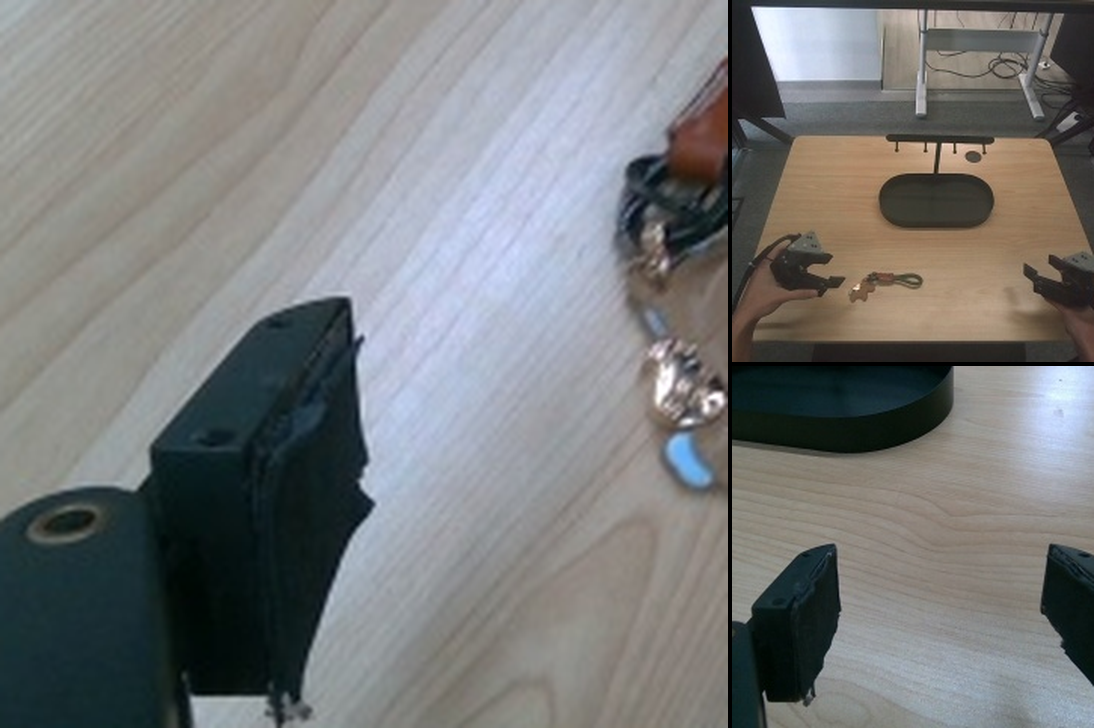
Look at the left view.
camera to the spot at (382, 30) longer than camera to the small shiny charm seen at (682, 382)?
Yes
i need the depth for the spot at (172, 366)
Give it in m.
Around 0.188 m.
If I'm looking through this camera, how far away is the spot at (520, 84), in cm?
20.2 cm, roughly.
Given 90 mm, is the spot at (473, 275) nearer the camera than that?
No
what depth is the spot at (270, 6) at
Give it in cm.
21.7 cm, roughly.
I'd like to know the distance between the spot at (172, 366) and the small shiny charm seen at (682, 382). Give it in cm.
About 10.5 cm.
